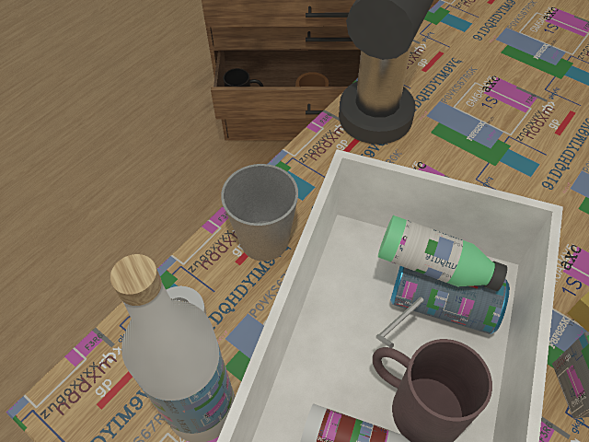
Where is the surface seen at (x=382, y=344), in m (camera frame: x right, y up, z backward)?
(0.102, -0.144, -0.651)

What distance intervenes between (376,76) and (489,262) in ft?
0.994

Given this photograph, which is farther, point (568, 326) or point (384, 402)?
point (568, 326)

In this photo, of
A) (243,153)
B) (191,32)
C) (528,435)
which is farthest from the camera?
(191,32)

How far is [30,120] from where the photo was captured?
194.2 centimetres

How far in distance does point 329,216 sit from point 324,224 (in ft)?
0.075

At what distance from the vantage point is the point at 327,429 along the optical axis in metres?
0.554

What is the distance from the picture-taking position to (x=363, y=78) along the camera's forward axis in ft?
2.534

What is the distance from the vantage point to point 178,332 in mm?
423

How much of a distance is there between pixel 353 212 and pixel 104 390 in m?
0.372

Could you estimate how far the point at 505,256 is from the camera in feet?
2.311

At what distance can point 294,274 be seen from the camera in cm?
57.2

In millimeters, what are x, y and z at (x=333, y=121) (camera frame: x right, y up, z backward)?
(60, 153, -859)

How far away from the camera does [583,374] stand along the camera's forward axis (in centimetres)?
57.4

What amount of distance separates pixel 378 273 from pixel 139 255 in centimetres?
39.3

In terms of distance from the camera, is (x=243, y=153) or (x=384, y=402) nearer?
(x=384, y=402)

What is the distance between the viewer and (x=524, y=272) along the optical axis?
667 mm
